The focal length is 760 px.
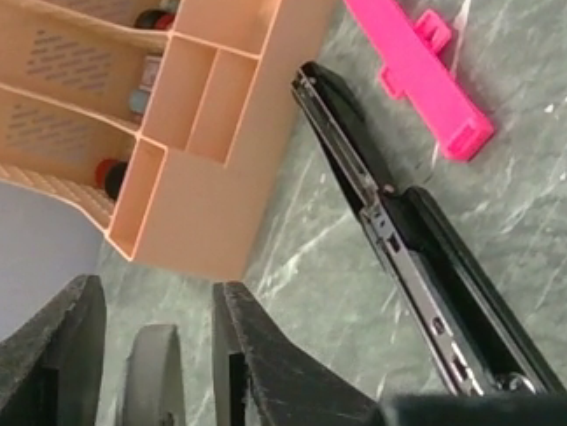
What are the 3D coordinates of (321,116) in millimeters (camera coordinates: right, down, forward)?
(22, -60, 476)

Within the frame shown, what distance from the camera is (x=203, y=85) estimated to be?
1.890ft

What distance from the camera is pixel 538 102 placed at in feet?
1.232

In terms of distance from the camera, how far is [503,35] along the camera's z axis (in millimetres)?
405

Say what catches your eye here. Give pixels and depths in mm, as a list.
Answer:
- slim black-and-silver stick (422,263): 377 mm
- orange organiser (168,79): 564 mm

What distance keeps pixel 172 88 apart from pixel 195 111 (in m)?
0.025

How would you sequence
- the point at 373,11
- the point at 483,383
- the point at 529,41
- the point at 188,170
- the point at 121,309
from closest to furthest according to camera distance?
the point at 483,383, the point at 529,41, the point at 373,11, the point at 188,170, the point at 121,309

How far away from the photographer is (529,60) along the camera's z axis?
0.386 metres

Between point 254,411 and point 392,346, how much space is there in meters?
0.342

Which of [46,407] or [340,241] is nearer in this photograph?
[46,407]

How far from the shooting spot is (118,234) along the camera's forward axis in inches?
22.12

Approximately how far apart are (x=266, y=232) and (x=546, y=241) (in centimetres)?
23.8

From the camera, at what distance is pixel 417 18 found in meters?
0.465

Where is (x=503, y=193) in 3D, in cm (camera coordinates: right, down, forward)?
(10.4, -1.0, 38.0)

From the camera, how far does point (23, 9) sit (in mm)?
724

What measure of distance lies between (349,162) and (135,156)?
191mm

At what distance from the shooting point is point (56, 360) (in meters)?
0.098

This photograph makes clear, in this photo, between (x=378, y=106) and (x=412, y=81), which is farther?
(x=378, y=106)
